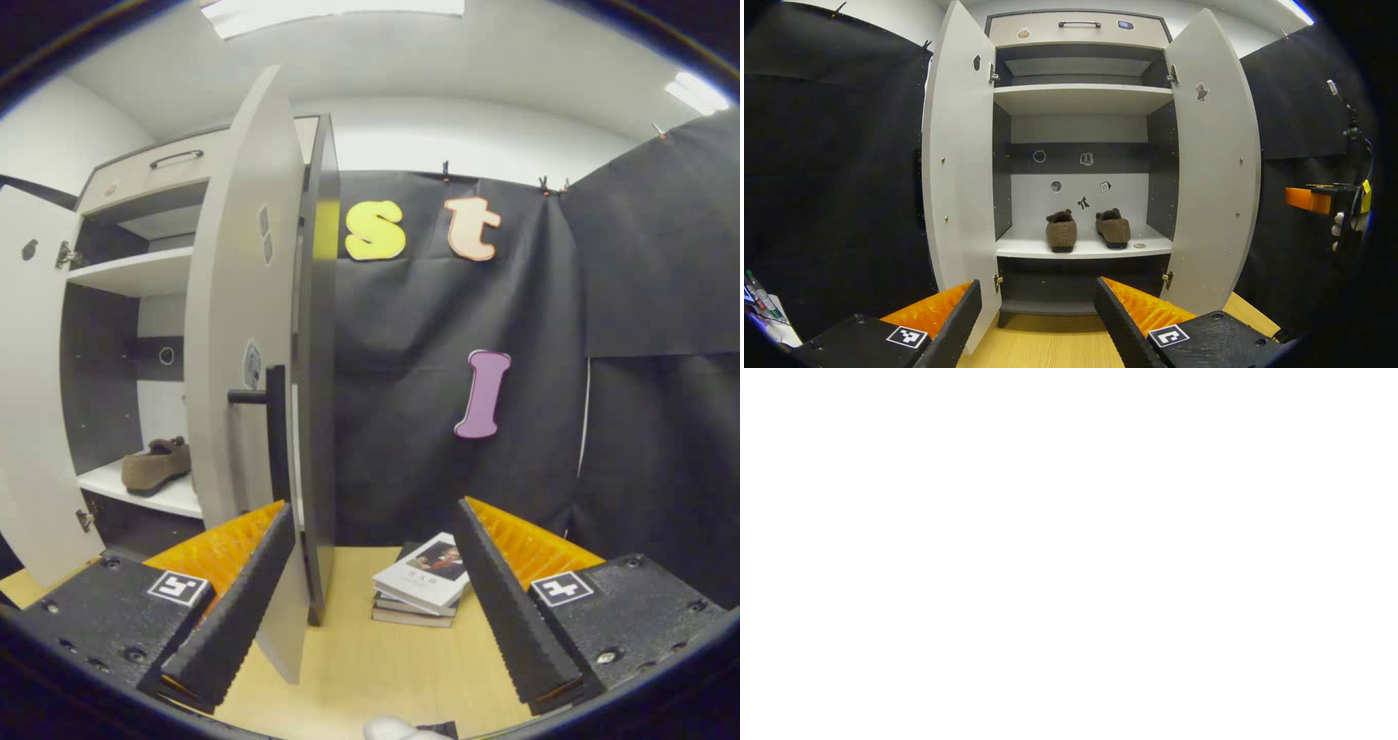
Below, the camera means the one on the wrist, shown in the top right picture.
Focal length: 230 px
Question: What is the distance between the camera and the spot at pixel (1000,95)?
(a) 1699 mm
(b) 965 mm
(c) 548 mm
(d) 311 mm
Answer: c

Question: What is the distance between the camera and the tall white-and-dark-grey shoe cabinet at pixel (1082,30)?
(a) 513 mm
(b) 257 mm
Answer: a

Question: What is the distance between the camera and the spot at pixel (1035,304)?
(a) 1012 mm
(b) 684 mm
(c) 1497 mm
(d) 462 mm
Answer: b

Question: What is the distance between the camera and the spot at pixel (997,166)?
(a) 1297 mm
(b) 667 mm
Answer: b

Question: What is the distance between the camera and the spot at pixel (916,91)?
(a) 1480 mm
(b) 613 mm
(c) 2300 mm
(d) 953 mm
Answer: d

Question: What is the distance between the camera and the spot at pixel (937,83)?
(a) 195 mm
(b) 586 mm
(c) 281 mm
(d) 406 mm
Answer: c

